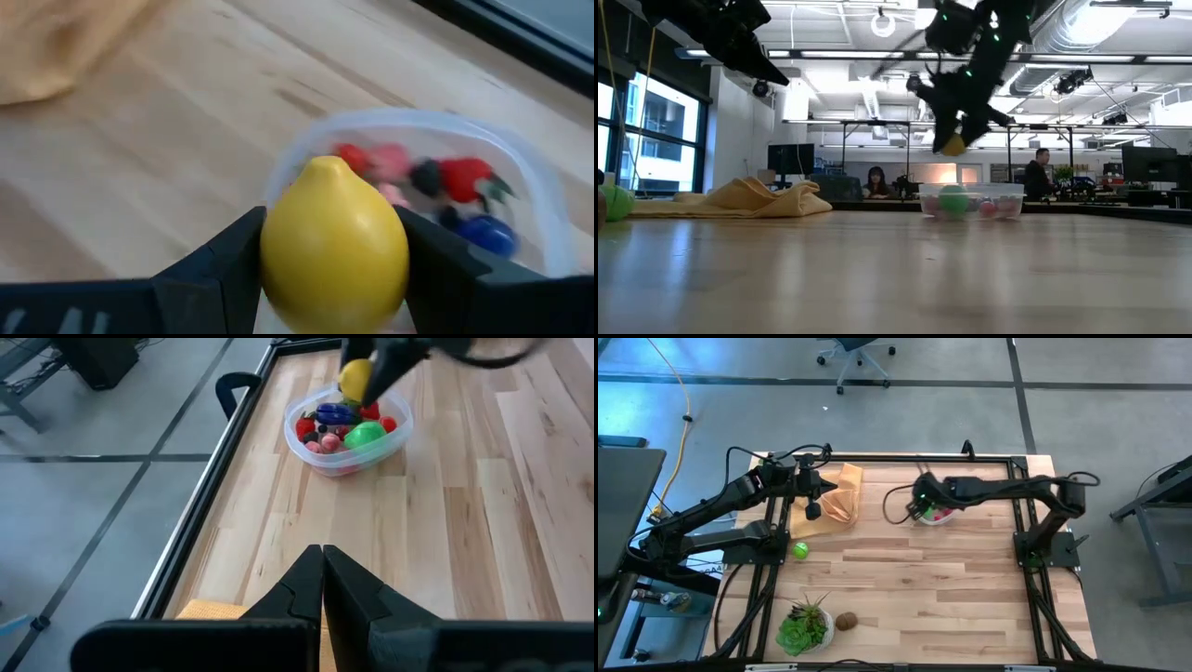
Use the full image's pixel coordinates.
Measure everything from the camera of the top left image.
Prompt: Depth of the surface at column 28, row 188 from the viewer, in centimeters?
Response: Approximately 23.1 cm.

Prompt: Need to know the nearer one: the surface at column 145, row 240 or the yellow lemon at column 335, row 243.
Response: The yellow lemon at column 335, row 243.

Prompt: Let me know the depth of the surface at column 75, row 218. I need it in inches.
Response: Approximately 8.8 in.

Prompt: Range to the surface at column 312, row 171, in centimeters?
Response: Approximately 8.2 cm.

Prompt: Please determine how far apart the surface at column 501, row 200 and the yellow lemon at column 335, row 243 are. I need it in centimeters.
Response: Approximately 16.2 cm.

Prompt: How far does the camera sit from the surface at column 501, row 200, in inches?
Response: Approximately 7.3 in.

